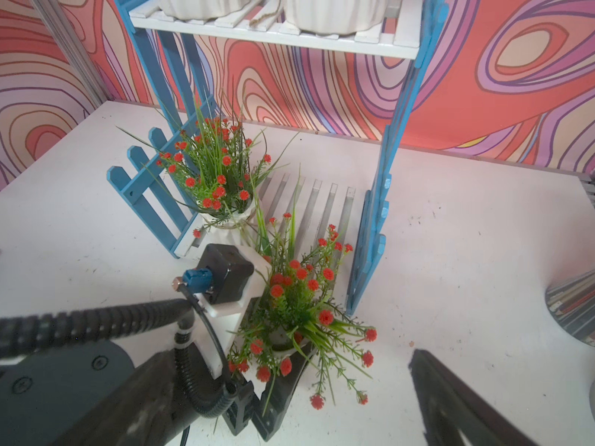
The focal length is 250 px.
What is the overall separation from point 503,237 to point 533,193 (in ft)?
0.460

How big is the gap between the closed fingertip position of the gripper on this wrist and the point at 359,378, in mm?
269

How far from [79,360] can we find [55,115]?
2.502 ft

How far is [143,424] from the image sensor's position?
7.6 centimetres

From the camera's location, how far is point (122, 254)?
40.5cm

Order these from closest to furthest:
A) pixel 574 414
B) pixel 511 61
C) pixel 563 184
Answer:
pixel 574 414
pixel 511 61
pixel 563 184

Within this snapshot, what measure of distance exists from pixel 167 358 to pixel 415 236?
42.7cm

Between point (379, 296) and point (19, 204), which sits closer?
point (379, 296)

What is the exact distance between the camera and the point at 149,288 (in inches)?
14.79

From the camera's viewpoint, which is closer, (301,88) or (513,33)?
(513,33)

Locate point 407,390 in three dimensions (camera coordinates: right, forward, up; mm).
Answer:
(136, 309, -192)

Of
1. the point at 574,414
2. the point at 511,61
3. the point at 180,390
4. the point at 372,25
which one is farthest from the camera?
the point at 511,61

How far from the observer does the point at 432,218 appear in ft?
1.486

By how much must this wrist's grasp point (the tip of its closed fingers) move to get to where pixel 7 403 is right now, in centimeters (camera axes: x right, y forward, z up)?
(-12.0, 0.8, -2.0)

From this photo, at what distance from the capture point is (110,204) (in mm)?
461

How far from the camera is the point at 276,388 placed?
0.211 metres

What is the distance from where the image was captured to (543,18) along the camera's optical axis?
1.253ft

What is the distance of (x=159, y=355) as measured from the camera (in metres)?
0.083

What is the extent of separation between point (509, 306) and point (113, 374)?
469mm

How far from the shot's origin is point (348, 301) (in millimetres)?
352

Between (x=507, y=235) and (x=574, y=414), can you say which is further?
(x=507, y=235)

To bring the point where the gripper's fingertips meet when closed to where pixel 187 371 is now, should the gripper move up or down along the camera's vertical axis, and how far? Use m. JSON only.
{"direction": "down", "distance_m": 0.051}

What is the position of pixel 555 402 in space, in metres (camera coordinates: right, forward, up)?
(0.311, 0.303, -0.201)

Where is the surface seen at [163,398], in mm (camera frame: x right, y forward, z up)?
(-45, 83, -54)

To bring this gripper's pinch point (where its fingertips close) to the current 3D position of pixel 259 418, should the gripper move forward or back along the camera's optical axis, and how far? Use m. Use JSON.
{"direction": "forward", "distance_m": 0.120}

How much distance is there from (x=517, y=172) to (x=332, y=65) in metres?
0.434

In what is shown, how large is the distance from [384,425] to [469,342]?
156 millimetres
